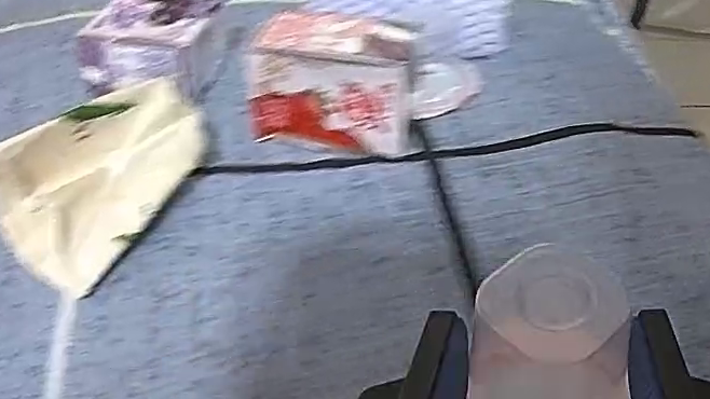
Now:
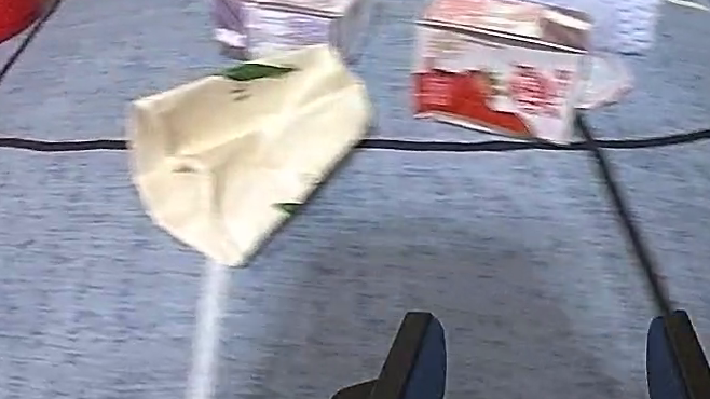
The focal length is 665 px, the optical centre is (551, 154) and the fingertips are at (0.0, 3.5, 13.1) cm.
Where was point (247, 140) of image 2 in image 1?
[95, 177]
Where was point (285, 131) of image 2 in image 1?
[128, 165]
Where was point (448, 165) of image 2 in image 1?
[285, 186]
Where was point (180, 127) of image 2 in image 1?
[31, 169]
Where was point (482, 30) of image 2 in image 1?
[306, 51]
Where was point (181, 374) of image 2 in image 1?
out of view
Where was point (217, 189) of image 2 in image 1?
[65, 225]
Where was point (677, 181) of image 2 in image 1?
[514, 187]
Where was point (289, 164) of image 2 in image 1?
[131, 197]
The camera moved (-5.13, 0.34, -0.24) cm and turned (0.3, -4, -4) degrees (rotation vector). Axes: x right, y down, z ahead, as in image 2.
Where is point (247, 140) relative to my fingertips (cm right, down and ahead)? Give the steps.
In image 1: (95, 177)
Lens distortion: too large to triangulate
Estimated depth ≈ 23.2 cm
Right of the camera ≈ -11.5 cm
Down from the camera ≈ -0.5 cm
Offset = (right, down, depth) − fingertips = (-11.5, -0.5, 23.2) − (0.0, 3.5, 13.1) = (-11.5, -4.0, 10.1) cm
Would the fingertips close on that exact spot? no
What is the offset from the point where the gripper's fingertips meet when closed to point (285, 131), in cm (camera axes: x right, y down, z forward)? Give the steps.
In image 1: (128, 165)
Lens distortion: too large to triangulate
Estimated depth ≈ 24.0 cm
Right of the camera ≈ -10.2 cm
Down from the camera ≈ -0.9 cm
Offset = (right, down, depth) − fingertips = (-10.2, -0.9, 24.0) − (0.0, 3.5, 13.1) = (-10.2, -4.4, 10.9) cm
Would the fingertips close on that exact spot? no
